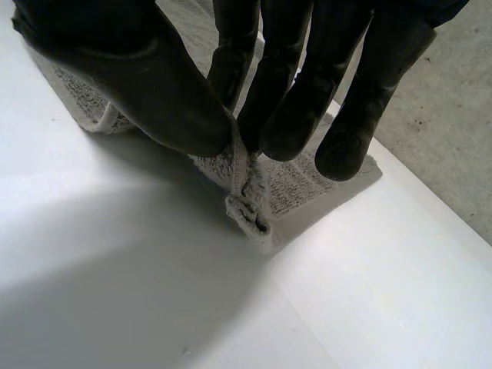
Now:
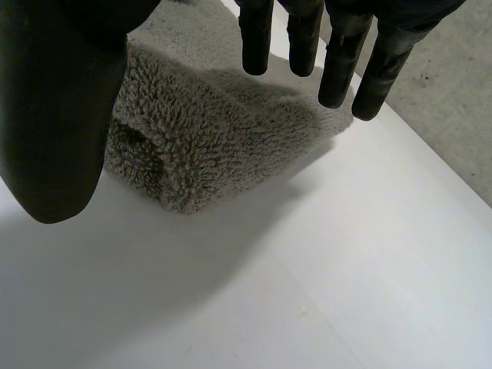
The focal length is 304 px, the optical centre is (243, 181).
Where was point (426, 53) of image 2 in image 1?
[418, 100]
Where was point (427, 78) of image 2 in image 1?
[420, 122]
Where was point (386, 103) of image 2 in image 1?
[382, 144]
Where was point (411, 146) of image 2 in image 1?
[409, 186]
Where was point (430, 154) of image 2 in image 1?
[428, 194]
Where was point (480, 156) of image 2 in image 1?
[478, 196]
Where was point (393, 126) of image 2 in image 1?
[391, 167]
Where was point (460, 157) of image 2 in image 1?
[458, 197]
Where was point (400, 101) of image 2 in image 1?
[397, 144]
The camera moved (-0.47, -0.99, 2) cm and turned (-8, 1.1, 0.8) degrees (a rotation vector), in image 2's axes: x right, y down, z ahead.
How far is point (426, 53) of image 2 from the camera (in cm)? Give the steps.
In image 1: (418, 100)
Lens distortion: small
Without the rotation = (418, 100) rotated by (8, -1.1, -0.8) degrees = (417, 51)
Disparity in x = 417 - 426 = -9 px, too small to triangulate
Depth ~ 54.1 cm
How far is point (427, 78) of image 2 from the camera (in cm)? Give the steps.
In image 1: (420, 122)
Lens distortion: small
Without the rotation = (420, 122) rotated by (8, -1.1, -0.8) degrees = (418, 75)
Disparity in x = 418 - 427 = -9 px, too small to triangulate
Depth ~ 54.9 cm
